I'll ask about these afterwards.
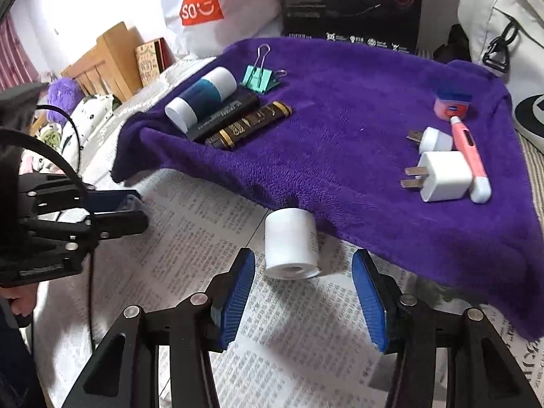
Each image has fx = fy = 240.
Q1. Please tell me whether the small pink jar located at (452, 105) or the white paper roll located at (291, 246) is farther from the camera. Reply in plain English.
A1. Of the small pink jar located at (452, 105) and the white paper roll located at (291, 246), the camera is farther from the small pink jar.

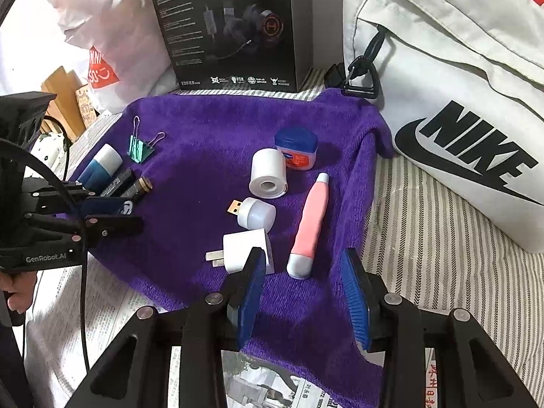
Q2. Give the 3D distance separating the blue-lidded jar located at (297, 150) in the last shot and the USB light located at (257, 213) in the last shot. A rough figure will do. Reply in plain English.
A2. The distance separating the blue-lidded jar located at (297, 150) in the last shot and the USB light located at (257, 213) in the last shot is roughly 6 centimetres.

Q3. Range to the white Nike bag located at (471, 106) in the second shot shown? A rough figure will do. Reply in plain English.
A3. The white Nike bag located at (471, 106) in the second shot shown has a depth from the camera of 13 centimetres.

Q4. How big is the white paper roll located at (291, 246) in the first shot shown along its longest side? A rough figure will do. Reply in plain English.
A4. The actual length of the white paper roll located at (291, 246) in the first shot shown is close to 4 centimetres.

